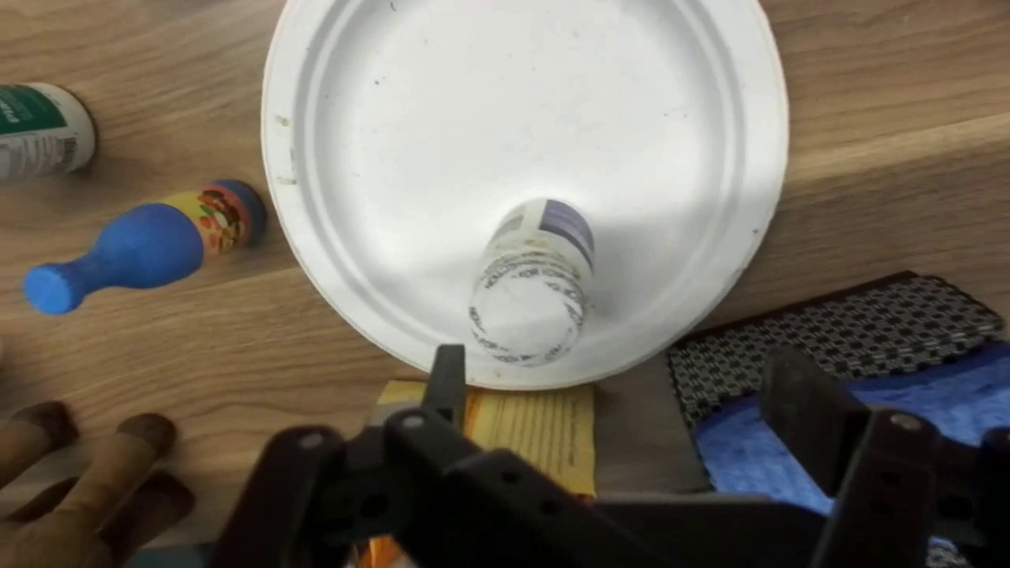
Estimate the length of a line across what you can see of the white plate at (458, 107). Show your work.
Real size ≈ 21.6 cm
Opposite edges: (271, 194), (778, 194)
Size in the image = 778 − 271 = 507 px
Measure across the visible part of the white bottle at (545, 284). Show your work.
Real size ≈ 3.7 cm
Opposite edges: (480, 269), (587, 294)
Size in the image = √((587 − 480)² + (294 − 269)²) = 110 px
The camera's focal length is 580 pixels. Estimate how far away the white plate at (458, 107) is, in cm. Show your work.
Distance = focal length × real size ÷ size in the image = 580 × 21.6 ÷ 507 = 24.7 cm
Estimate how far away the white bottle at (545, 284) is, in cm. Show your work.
Distance = focal length × real size ÷ size in the image = 580 × 3.7 ÷ 110 = 19.5 cm
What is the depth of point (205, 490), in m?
0.366
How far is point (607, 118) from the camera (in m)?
0.246
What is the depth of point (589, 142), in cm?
25.1
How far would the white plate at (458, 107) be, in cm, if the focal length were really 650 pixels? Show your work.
Distance = focal length × real size ÷ size in the image = 650 × 21.6 ÷ 507 = 27.7 cm
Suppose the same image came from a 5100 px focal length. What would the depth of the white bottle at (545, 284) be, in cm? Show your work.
Distance = focal length × real size ÷ size in the image = 5100 × 3.7 ÷ 110 = 171.5 cm
